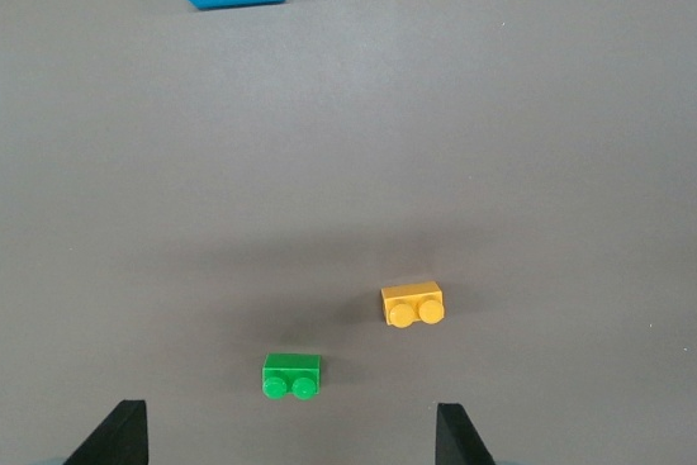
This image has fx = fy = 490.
<question>Quick check: fingertips to the yellow block, along the approach axis, how far? Reply in plain English.</question>
<answer>In the pointing direction, the distance still to close between the jaws and the yellow block is 357 mm.</answer>
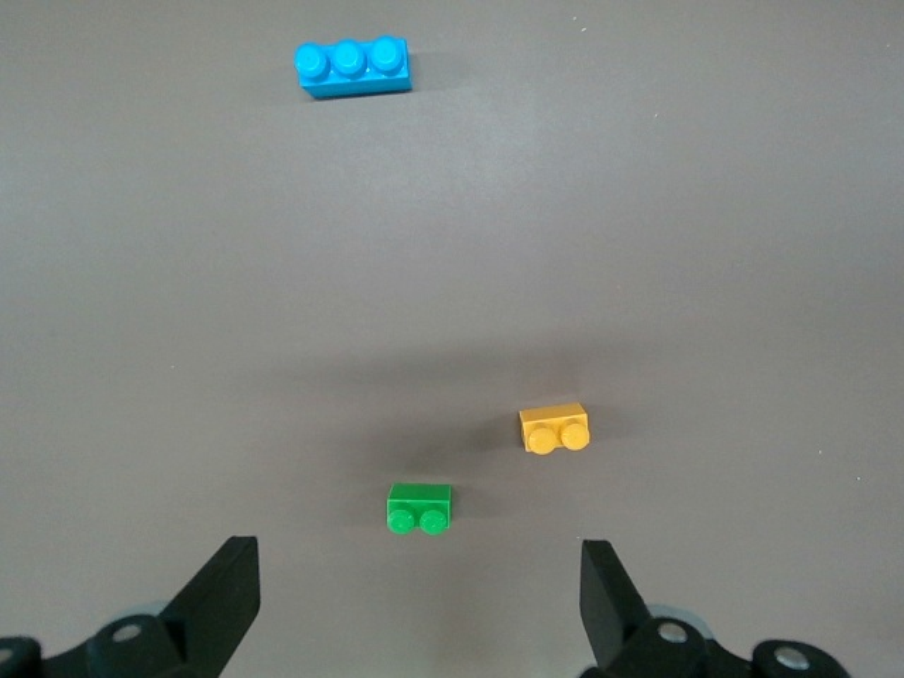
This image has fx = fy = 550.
<question>Quick check: fingertips to the yellow block, along the approach axis, how far? Reply in plain English.</question>
<answer>In the pointing direction, the distance still to close between the jaws and the yellow block is 356 mm.</answer>
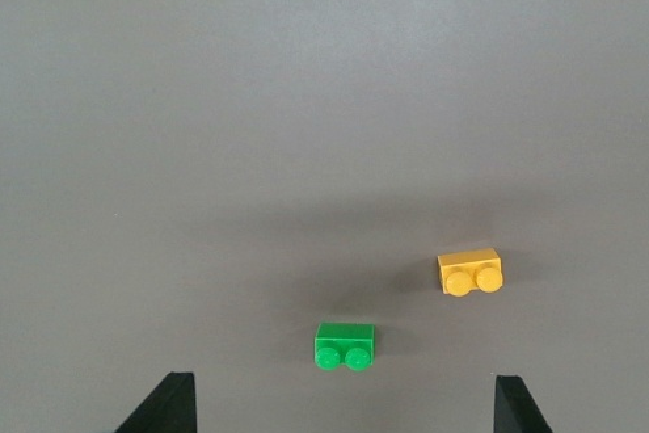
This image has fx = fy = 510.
<question>Quick check: fingertips to the yellow block, along the approach axis, how far? Reply in plain English.</question>
<answer>In the pointing direction, the distance still to close between the jaws and the yellow block is 356 mm.</answer>
